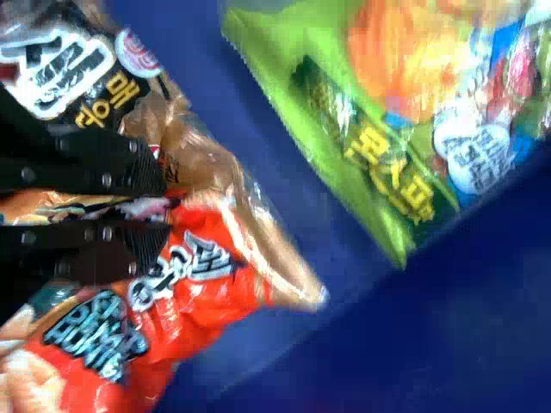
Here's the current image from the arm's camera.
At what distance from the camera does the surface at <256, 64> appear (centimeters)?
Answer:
I'd estimate 18.1 centimeters.
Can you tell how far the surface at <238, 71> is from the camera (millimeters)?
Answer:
Roughly 209 millimeters from the viewpoint.
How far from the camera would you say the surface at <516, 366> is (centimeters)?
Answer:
Approximately 13.0 centimeters.
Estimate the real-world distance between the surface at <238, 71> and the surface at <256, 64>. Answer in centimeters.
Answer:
3.1 centimeters or so.
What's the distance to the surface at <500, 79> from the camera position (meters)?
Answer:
It's 0.167 meters away.
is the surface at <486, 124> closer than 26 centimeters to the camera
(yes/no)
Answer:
yes
